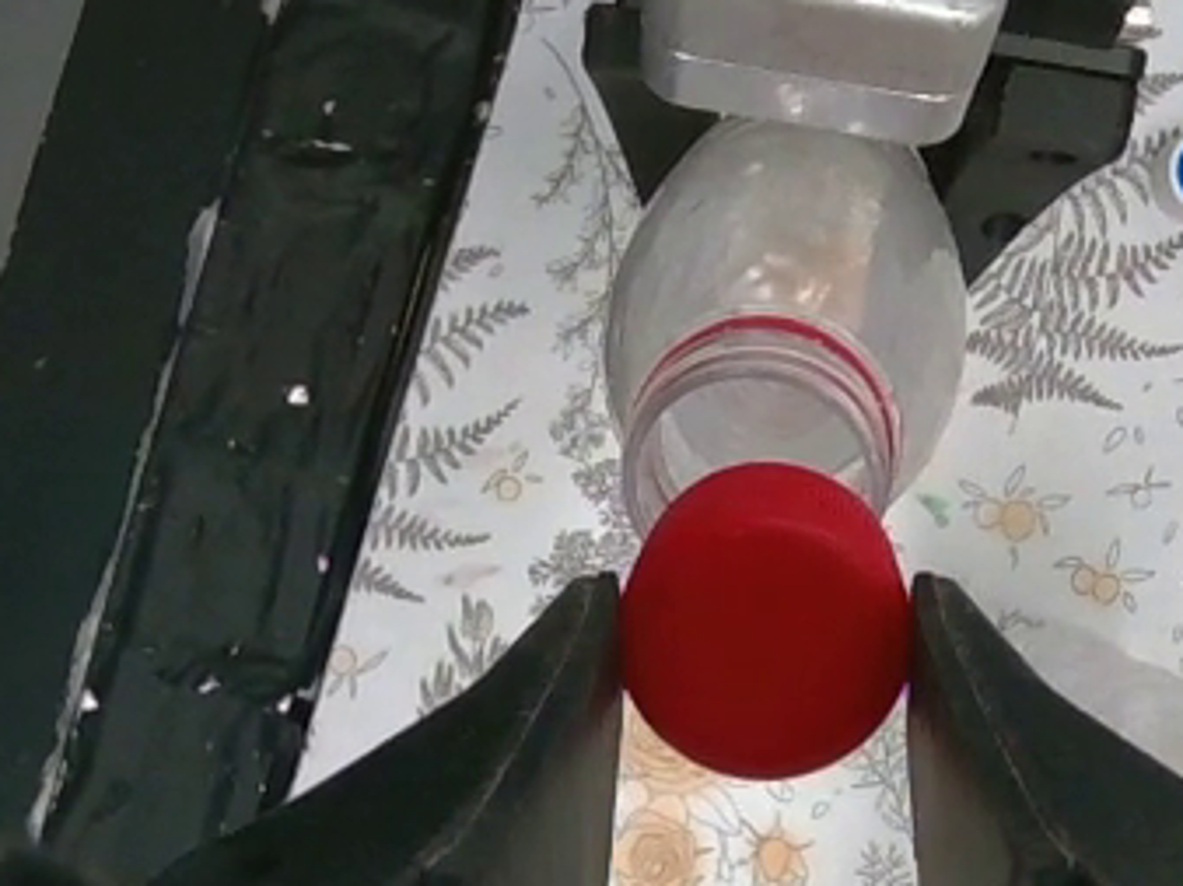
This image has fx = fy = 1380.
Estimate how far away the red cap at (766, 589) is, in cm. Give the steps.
Real span ≈ 3.4 cm
Endpoints: (766, 464), (766, 775)
Apparent span = 775 - 464 = 311 px
Depth = focal length · real span / apparent span = 1380 · 3.4 / 311 = 15.1 cm
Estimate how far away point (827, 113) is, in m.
0.171
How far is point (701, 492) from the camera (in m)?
0.145
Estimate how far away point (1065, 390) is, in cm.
44.6
